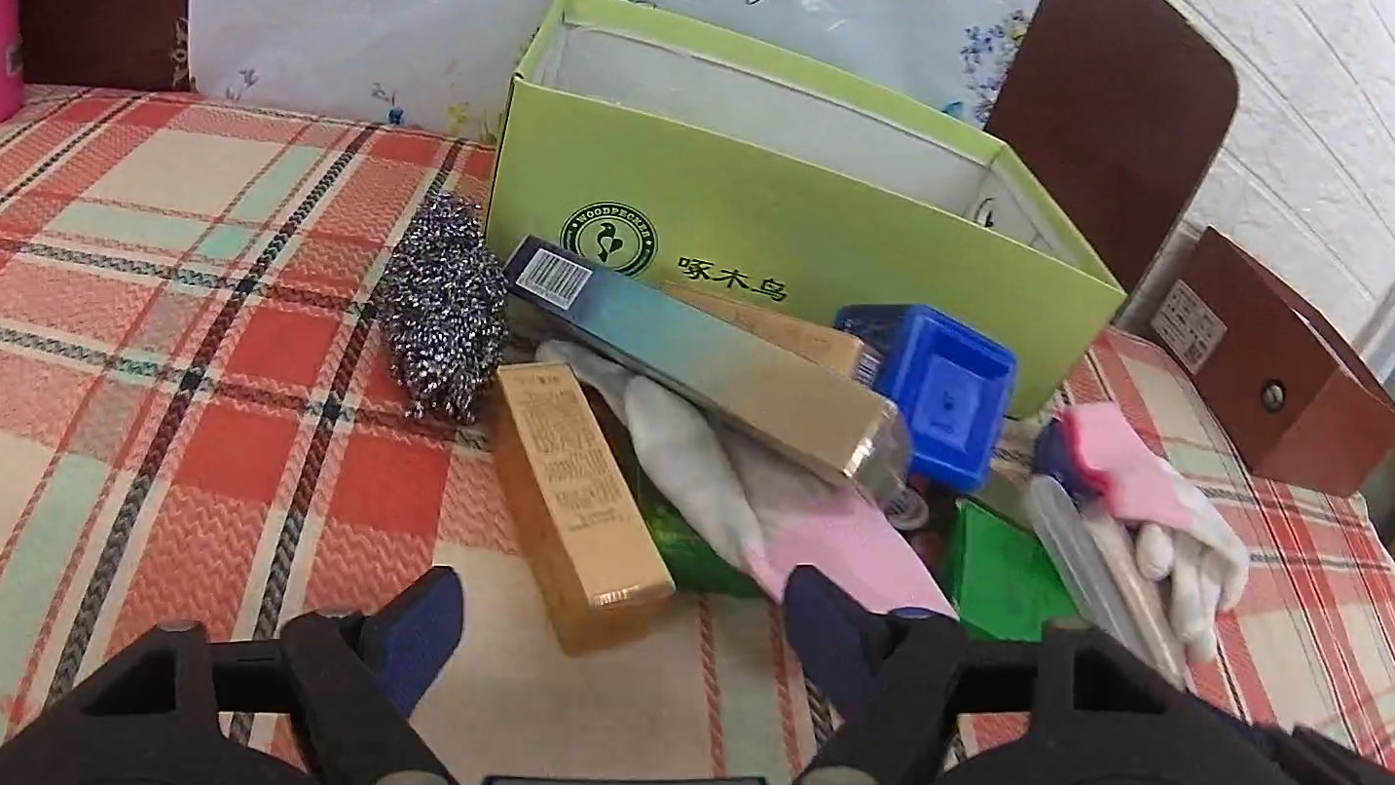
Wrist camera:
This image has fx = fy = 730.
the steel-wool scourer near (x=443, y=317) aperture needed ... 4 centimetres
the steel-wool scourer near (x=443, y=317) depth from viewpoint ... 22 centimetres
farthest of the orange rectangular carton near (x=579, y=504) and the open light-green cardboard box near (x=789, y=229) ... the open light-green cardboard box
